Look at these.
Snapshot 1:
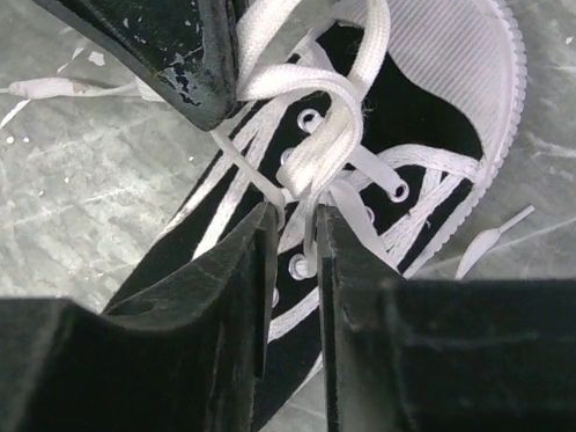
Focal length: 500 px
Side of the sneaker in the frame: right.
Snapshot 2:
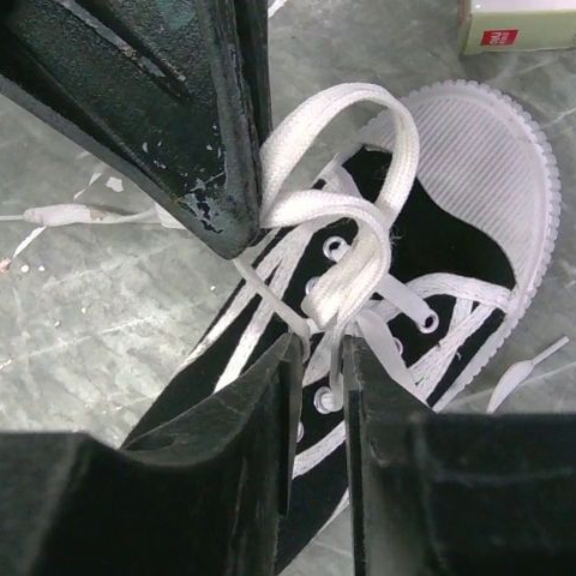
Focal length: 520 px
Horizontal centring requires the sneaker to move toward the left.
